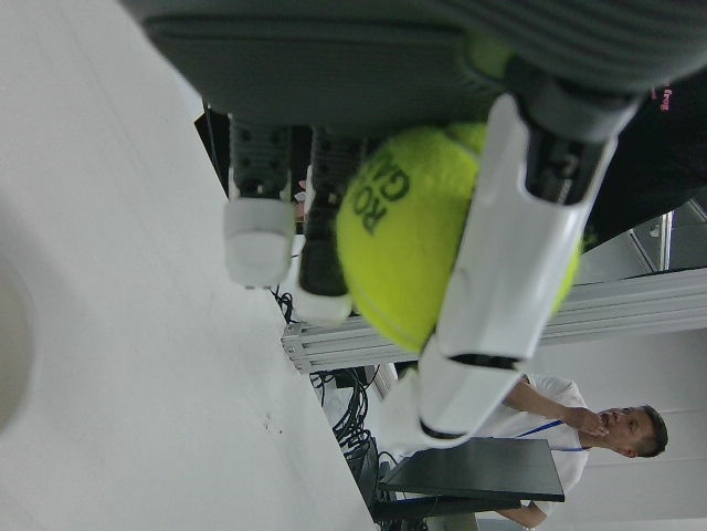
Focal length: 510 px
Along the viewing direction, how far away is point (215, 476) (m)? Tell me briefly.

Estimated at 0.482 m.

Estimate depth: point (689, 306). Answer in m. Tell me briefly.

0.551 m from the camera.

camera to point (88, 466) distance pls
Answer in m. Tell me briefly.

About 0.344 m from the camera.

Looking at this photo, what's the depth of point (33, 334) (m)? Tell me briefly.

Depth: 0.319 m.

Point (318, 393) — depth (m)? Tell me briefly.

0.854 m or so.

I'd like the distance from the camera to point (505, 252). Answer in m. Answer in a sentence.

I'd estimate 0.083 m.

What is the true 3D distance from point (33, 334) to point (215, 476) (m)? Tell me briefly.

roughly 0.237 m

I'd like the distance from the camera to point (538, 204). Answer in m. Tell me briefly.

About 0.078 m from the camera.

